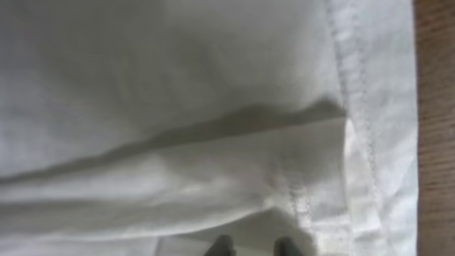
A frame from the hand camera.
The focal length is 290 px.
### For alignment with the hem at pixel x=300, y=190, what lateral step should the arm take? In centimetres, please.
Right by 1.8 centimetres

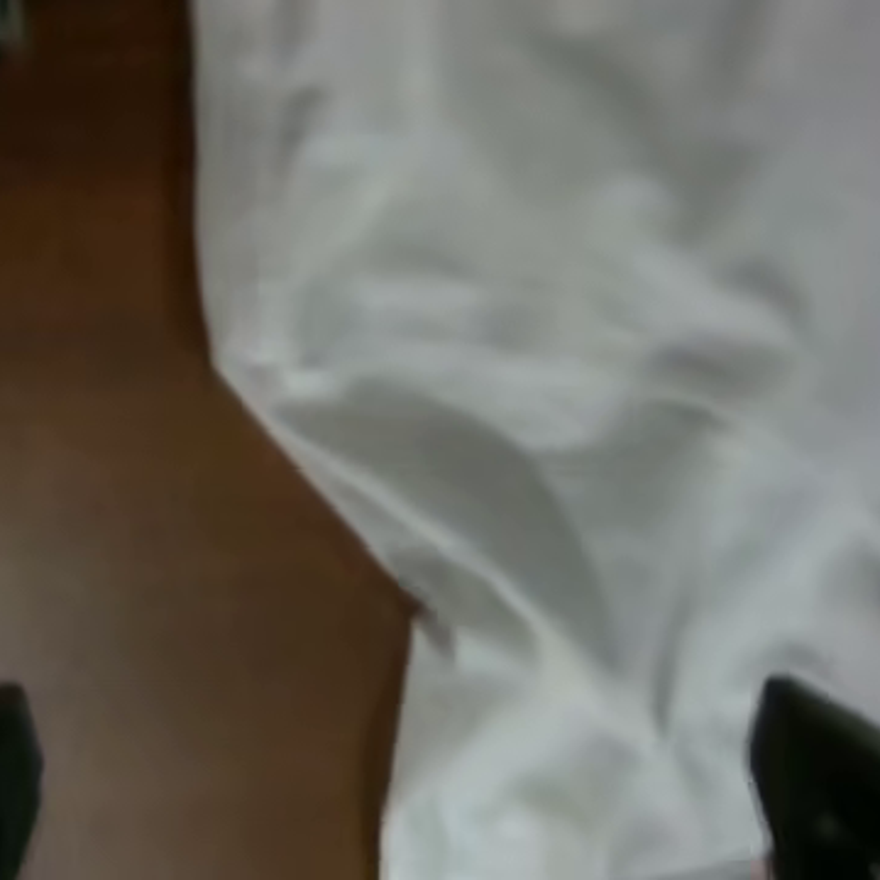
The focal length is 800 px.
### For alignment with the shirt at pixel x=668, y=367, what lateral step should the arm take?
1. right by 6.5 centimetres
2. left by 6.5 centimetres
1

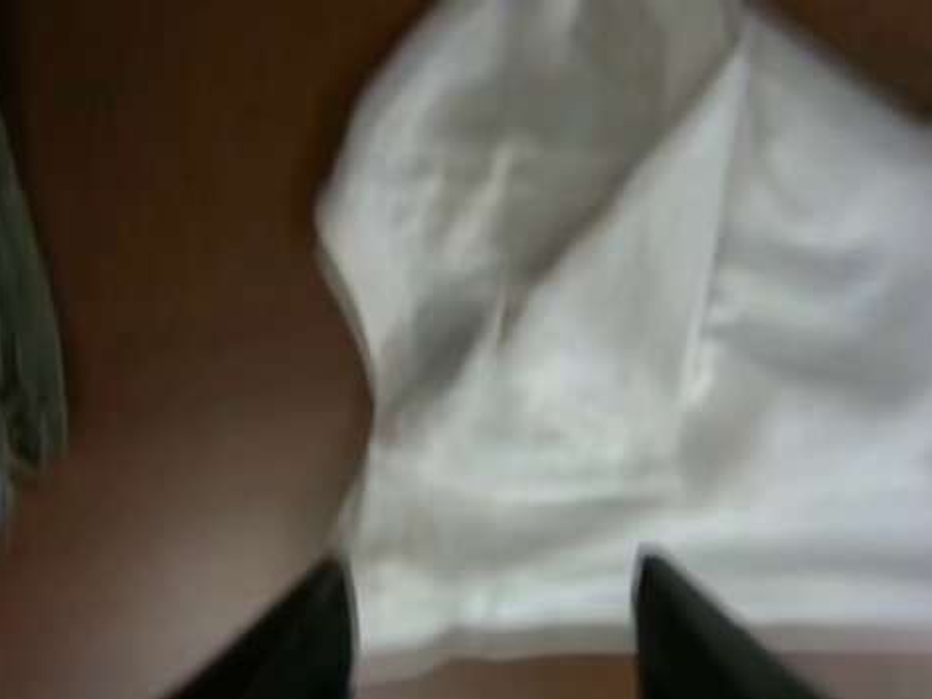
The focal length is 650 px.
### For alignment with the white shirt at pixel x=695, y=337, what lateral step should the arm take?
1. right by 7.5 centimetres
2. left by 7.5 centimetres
1

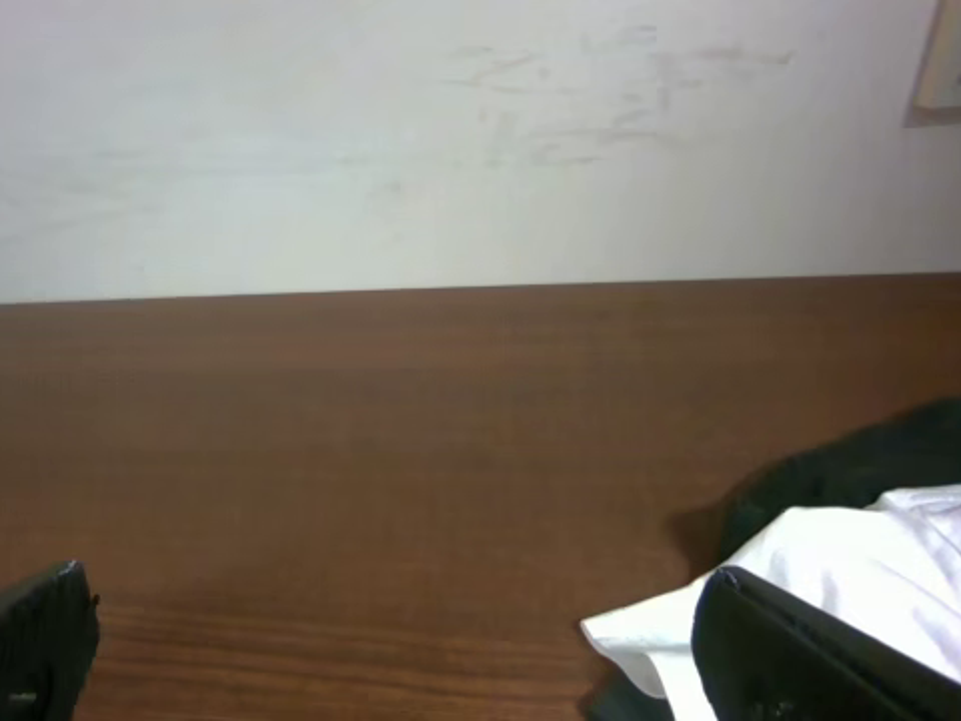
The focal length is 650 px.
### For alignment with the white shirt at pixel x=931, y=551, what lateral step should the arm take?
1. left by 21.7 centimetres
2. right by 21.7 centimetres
2

